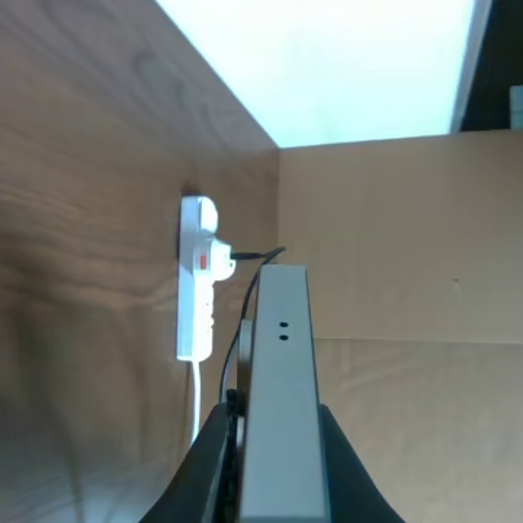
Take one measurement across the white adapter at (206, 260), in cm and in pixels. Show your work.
True size ~ 20.7 cm
Edge pixels: (204, 359), (208, 198)
Size in pixels = sqrt((208 - 204)**2 + (359 - 198)**2) = 161 px
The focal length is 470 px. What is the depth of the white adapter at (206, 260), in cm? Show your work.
Depth = focal length * true size / size in pixels = 470 * 20.7 / 161 = 60.4 cm
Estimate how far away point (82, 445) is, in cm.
41.4
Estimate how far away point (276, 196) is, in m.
1.016
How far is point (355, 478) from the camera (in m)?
0.065
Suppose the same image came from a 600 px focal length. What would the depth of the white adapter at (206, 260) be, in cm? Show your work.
Depth = focal length * true size / size in pixels = 600 * 20.7 / 161 = 77.1 cm
